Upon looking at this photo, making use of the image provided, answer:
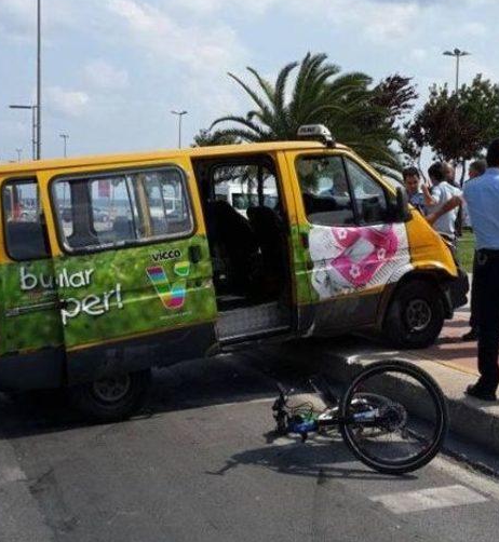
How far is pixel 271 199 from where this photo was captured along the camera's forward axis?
8.29m

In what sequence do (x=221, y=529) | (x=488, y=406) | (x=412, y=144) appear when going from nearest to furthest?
1. (x=221, y=529)
2. (x=488, y=406)
3. (x=412, y=144)

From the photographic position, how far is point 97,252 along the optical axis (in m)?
6.66

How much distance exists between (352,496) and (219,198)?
13.1 feet

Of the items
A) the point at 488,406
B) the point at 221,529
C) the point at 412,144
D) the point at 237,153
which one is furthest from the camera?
the point at 412,144

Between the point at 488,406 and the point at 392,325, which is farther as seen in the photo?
the point at 392,325

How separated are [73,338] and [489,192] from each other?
3.12m

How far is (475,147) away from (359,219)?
3914cm

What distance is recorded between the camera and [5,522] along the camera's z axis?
16.1 feet

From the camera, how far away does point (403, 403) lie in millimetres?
5900

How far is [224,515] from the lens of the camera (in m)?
4.91

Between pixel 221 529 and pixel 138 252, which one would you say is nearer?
pixel 221 529

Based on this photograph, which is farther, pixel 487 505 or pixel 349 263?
pixel 349 263

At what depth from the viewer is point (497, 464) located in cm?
572

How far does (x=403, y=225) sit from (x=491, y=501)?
3.41m

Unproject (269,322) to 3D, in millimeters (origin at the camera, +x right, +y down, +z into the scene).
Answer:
(168, 429, 7662)

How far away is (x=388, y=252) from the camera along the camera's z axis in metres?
7.93

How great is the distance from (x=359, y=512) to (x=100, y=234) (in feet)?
9.48

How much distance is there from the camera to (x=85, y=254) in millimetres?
6626

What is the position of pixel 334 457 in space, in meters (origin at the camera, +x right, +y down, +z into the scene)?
(0.55, 1.20, 5.92)

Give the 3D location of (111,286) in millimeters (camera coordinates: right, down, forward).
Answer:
(-1002, 113, 6686)

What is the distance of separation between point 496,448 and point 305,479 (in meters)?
1.36

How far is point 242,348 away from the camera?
24.4 ft
